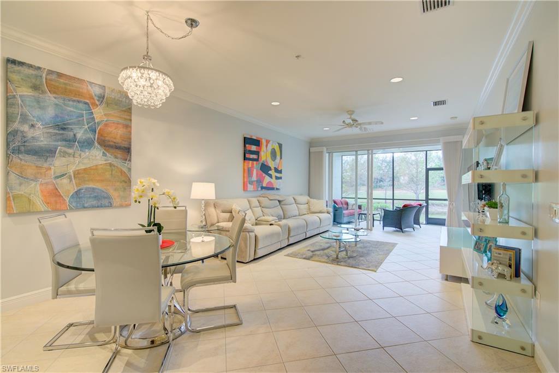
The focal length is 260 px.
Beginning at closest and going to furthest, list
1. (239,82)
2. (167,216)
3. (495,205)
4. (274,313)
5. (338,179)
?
(495,205) < (274,313) < (167,216) < (239,82) < (338,179)

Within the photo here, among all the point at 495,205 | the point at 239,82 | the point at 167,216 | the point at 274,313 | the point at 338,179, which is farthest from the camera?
the point at 338,179

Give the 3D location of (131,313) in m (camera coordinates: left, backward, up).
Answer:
(0.93, -1.62, -0.80)

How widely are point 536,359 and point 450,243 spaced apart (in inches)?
73.9

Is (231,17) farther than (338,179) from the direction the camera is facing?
No

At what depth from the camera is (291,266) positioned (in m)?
4.02

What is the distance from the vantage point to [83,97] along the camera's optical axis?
2.98 metres

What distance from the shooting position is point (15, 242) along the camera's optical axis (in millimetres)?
2535

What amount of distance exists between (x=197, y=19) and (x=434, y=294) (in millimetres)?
3768

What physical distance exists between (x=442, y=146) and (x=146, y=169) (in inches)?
256

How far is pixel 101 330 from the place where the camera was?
7.27 feet

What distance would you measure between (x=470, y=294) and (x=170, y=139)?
434 centimetres

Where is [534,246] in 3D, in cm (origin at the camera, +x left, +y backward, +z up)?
(-186, -188, -44)

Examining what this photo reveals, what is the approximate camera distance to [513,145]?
2.30 meters

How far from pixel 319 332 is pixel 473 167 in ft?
7.15

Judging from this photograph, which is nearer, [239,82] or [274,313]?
[274,313]

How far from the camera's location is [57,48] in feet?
9.02

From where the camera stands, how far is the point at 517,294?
1.85 meters

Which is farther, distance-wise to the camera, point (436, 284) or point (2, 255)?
point (436, 284)

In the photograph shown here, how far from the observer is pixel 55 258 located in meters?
1.90

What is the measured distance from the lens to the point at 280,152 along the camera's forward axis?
21.9 ft

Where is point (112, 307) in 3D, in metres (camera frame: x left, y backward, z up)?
(1.04, -1.59, -0.75)

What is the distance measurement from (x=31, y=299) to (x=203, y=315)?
181cm
